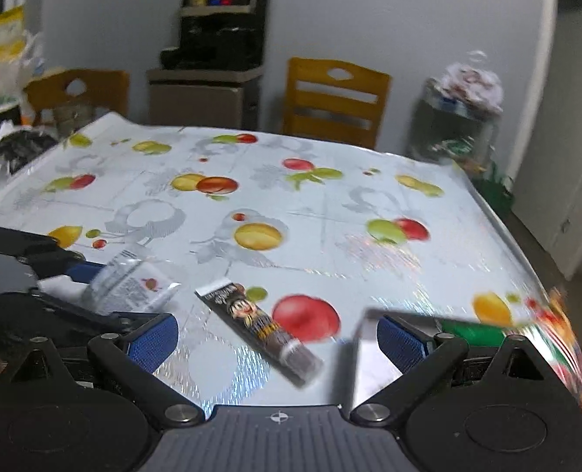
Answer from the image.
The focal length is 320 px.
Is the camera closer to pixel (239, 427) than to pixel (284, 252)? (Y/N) Y
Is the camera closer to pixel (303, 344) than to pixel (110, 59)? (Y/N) Y
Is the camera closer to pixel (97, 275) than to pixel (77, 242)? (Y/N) Y
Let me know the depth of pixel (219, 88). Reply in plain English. Pixel (219, 88) is at a depth of 109.3 cm.
